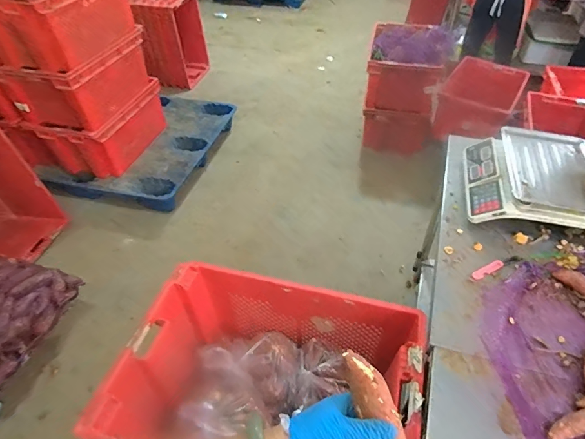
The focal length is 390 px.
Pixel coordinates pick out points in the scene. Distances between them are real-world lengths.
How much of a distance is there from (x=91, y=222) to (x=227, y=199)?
0.680 m

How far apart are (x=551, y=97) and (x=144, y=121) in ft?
7.357

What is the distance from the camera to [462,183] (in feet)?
3.499

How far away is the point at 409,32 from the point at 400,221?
1261mm

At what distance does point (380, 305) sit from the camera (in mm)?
858

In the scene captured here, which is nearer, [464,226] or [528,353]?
[528,353]

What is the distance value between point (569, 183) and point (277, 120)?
84.60 inches

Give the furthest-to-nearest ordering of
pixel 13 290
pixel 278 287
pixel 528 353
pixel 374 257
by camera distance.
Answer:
pixel 374 257 → pixel 13 290 → pixel 278 287 → pixel 528 353

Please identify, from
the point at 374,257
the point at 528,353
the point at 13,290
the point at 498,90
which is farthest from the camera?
the point at 498,90

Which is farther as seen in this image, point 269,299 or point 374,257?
point 374,257

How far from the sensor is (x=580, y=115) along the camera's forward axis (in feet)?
6.662

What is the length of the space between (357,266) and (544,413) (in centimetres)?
120.7

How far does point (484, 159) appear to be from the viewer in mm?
1054

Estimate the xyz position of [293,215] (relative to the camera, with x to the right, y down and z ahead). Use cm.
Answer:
(0.8, -2.0, 211.1)

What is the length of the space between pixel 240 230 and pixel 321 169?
27.09 inches

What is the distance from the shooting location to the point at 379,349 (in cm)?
93.2

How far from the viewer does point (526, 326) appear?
0.768 metres

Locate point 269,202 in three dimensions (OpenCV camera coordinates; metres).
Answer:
(-0.121, -0.097, 2.176)

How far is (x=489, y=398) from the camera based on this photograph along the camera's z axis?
0.679 metres

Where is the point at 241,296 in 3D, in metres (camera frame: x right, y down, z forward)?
(-0.126, 0.194, 0.988)

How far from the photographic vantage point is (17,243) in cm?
205.3

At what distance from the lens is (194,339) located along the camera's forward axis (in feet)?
3.199
